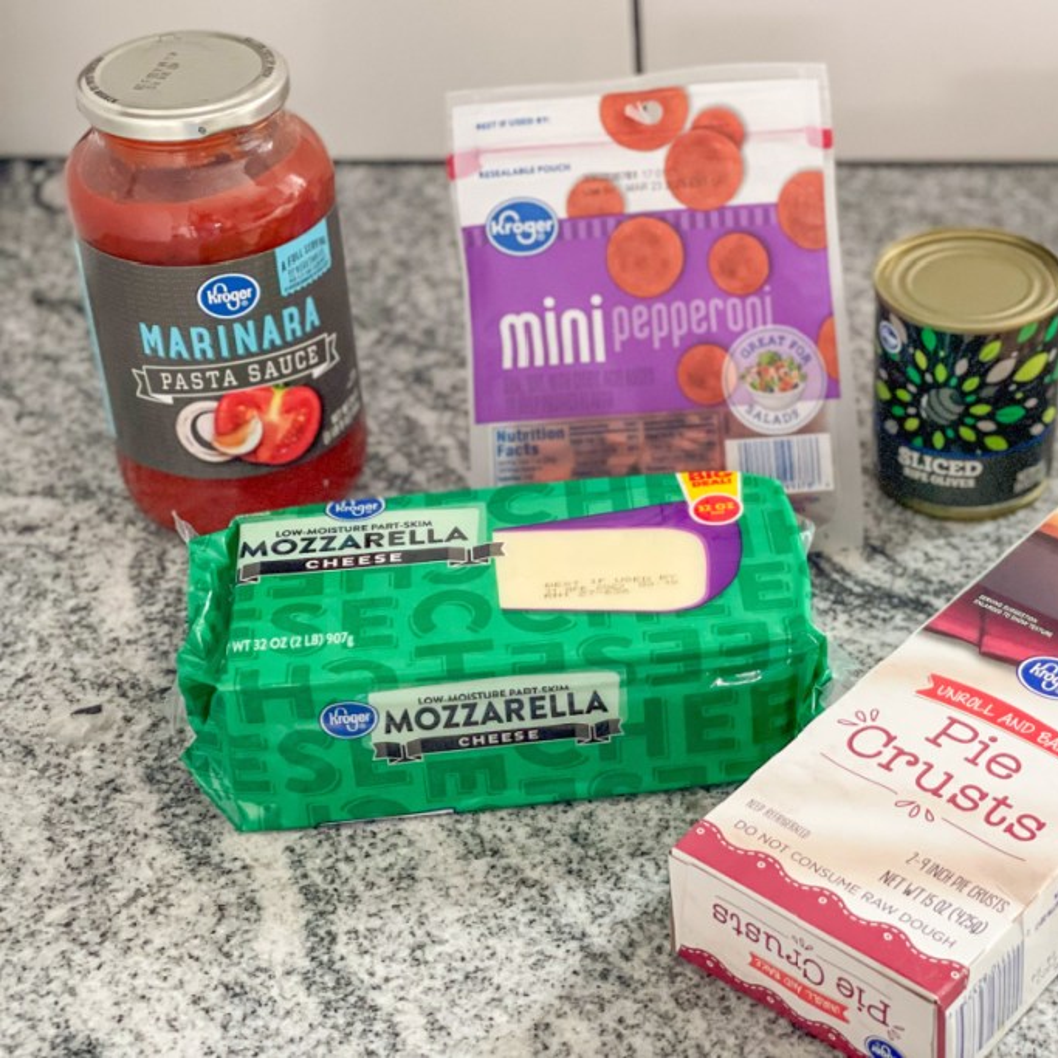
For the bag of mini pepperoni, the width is 13 cm.
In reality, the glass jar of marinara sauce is 8 cm wide.
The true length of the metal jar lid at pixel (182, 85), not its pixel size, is 6 cm.
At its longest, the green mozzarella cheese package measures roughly 19 cm.
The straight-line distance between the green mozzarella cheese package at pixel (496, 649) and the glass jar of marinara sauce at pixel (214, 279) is 15 cm.
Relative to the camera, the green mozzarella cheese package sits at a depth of 83 cm.
